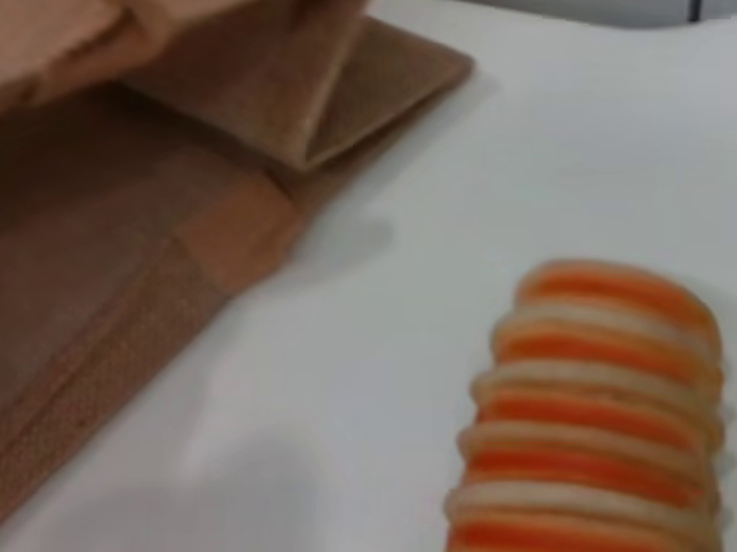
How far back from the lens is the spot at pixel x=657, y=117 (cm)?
30 cm
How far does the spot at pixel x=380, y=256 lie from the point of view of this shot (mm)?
290 mm
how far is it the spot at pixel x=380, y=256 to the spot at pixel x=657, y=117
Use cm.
10 cm
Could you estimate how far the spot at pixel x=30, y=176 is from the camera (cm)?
34 cm
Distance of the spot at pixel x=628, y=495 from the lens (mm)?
190 mm
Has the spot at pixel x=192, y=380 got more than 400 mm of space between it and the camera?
No
